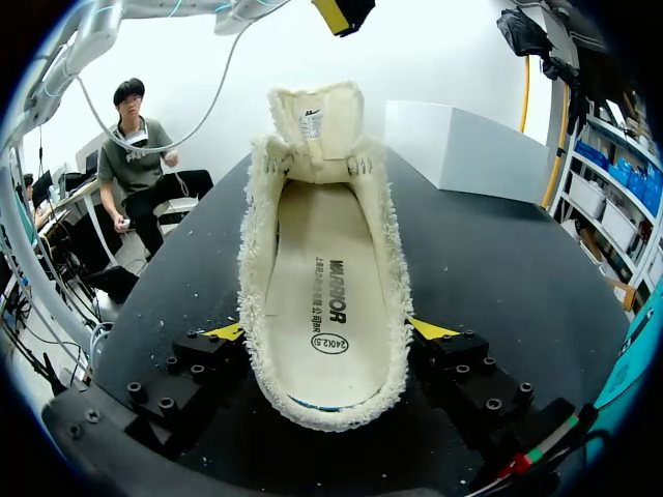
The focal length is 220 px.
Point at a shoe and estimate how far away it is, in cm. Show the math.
Position in the image: (325, 302)
Endpoints: (239, 268), (401, 250)
Size in the image = sqrt((401 - 239)^2 + (268 - 250)^2) = 163 px
Real size: about 7.6 cm
Distance from the camera = focal length * real size / size in the image = 220 * 7.6 / 163 = 10.3 cm
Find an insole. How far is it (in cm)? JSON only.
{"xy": [327, 337], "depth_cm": 9.6}
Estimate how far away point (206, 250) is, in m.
0.190
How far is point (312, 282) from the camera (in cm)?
12.1
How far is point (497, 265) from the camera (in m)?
0.179
